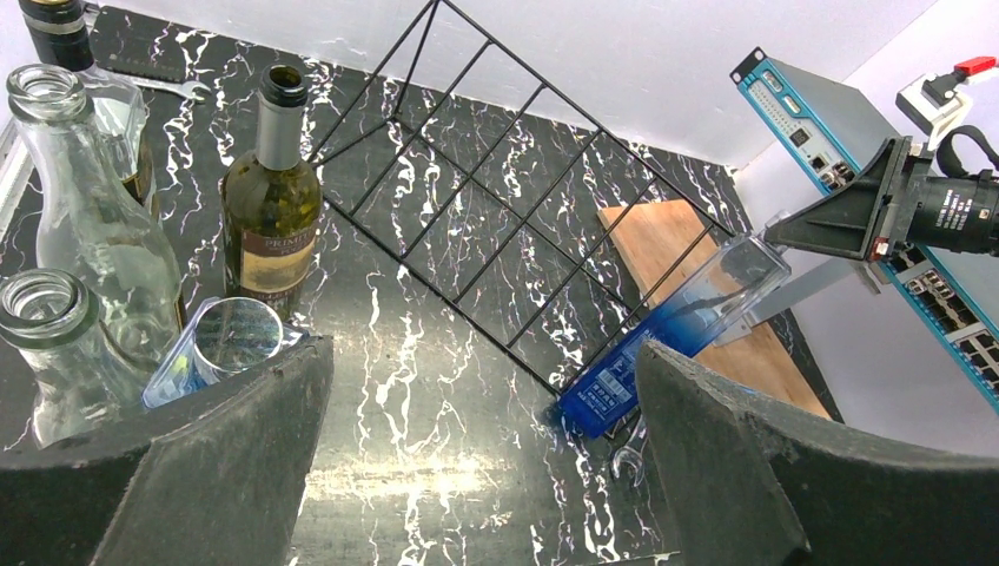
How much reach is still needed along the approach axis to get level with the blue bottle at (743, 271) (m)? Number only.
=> 0.24
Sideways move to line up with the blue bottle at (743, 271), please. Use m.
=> 0.24 to the right
